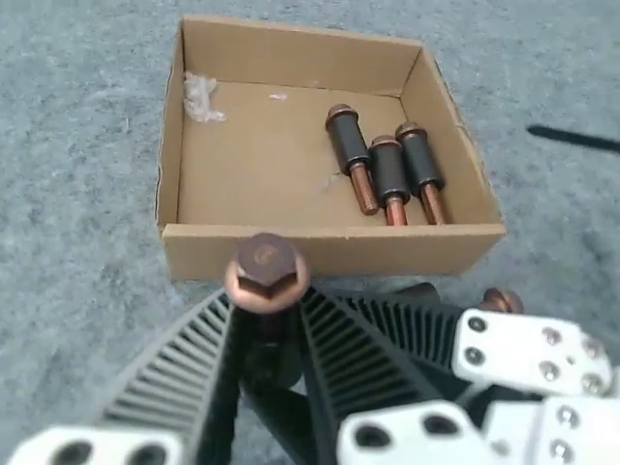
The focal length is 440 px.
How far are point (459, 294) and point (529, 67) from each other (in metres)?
0.243

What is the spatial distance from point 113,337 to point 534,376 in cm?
15.8

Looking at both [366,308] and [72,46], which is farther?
[72,46]

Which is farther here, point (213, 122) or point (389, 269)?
point (213, 122)

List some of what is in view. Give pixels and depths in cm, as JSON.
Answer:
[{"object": "bolt", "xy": [266, 270], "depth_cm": 10.4}]

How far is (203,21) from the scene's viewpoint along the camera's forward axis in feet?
0.844

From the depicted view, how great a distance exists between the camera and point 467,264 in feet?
0.720

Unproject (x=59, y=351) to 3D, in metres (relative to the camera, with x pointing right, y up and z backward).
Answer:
(-0.102, -0.048, -0.180)

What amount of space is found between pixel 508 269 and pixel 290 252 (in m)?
0.170

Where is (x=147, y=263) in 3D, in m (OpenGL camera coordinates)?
(-0.076, -0.015, -0.207)

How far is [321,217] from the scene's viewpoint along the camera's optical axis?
0.776 feet

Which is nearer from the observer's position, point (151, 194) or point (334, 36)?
point (151, 194)

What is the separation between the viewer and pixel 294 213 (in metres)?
0.236

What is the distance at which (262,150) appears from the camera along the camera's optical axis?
26.0cm

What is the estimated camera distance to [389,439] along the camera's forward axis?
0.229ft

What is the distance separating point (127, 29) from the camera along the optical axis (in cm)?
32.4

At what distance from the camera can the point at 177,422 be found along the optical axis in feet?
0.251

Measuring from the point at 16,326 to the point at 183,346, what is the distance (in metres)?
0.130
